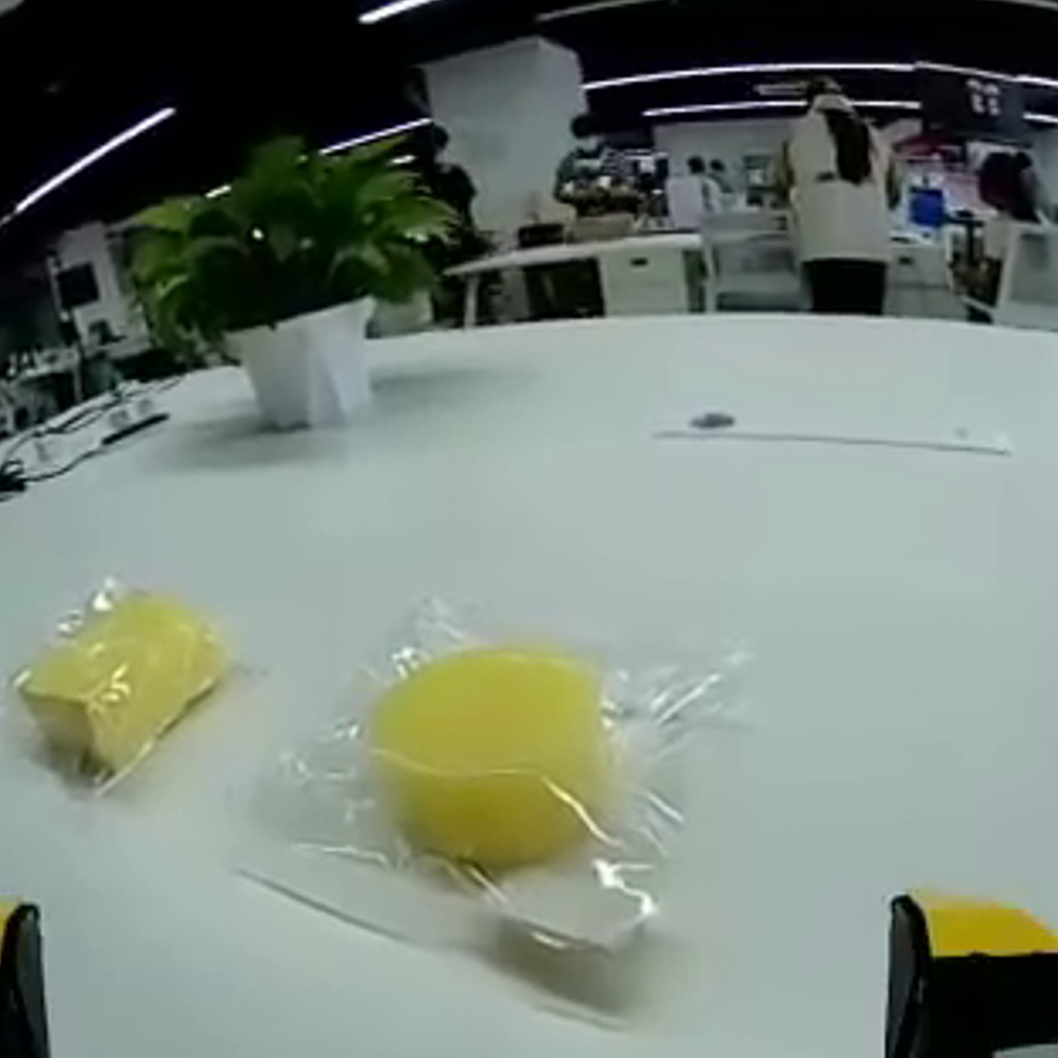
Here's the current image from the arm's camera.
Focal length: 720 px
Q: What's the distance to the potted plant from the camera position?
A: 0.674 metres
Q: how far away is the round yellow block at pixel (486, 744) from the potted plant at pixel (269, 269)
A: 0.635 metres
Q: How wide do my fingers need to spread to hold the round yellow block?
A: 0.076 metres
